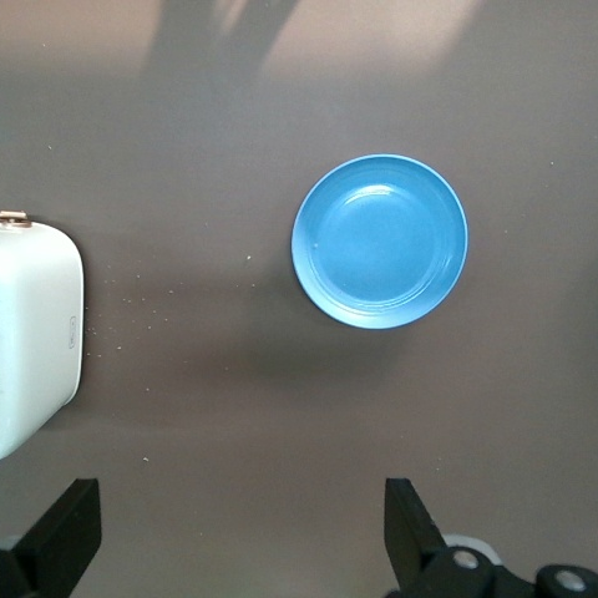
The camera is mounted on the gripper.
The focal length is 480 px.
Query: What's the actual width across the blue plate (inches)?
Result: 7.8 inches
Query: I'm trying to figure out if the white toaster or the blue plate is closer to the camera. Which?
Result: the white toaster
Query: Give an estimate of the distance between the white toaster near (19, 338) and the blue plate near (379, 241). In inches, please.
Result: 15.4 inches
